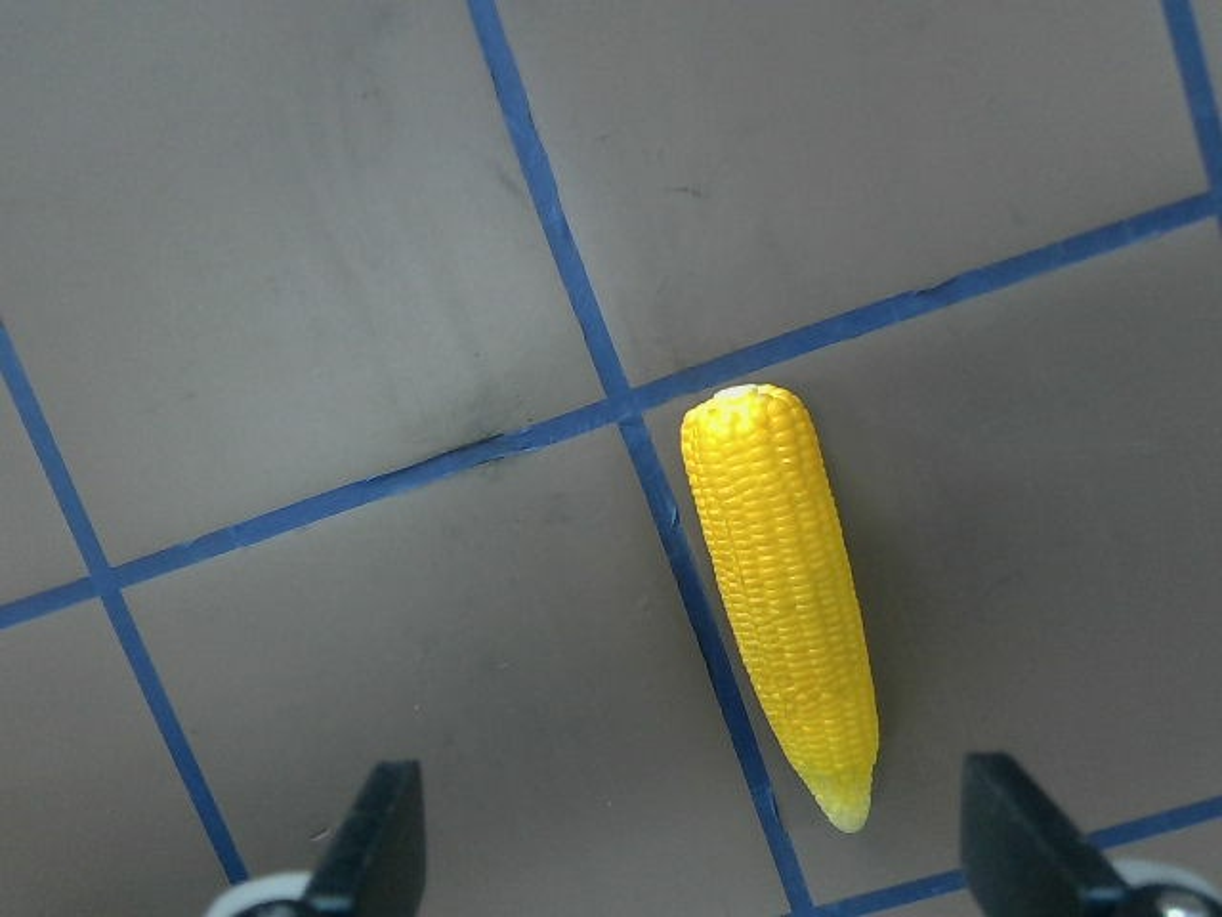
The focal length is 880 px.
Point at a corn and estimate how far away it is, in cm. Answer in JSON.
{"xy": [766, 507], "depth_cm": 31.4}
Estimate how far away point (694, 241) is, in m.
0.345
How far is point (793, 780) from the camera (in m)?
0.380
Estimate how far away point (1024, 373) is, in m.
0.346
